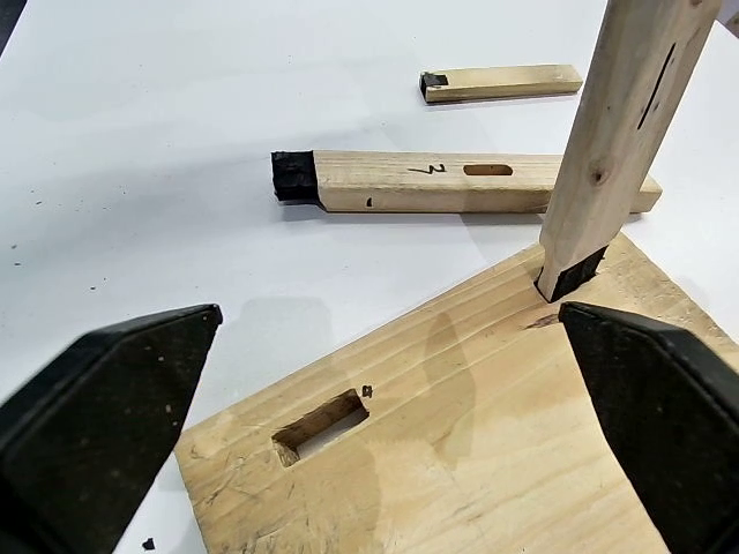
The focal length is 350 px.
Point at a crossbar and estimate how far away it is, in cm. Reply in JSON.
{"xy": [508, 81], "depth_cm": 26.9}
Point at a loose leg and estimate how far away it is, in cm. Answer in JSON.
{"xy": [461, 182], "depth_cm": 20.0}
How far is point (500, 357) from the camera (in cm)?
15.6
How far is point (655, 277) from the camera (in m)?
0.18
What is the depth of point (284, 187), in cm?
19.8
